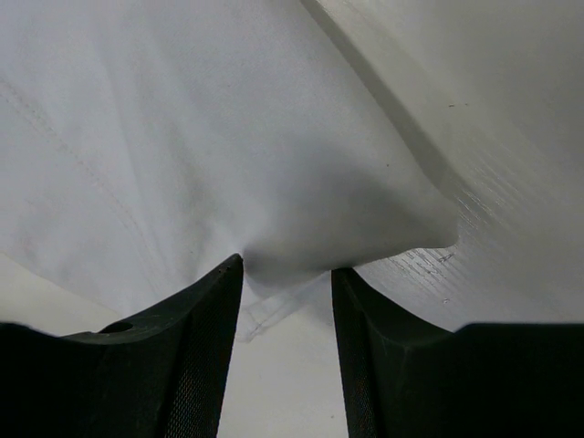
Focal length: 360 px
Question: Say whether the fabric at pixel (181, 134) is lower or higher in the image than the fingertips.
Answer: higher

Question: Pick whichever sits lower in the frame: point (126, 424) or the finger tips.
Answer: point (126, 424)

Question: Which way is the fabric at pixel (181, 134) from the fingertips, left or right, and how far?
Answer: 1.7 inches left

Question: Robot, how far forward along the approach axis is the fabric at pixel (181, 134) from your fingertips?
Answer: about 1.5 inches

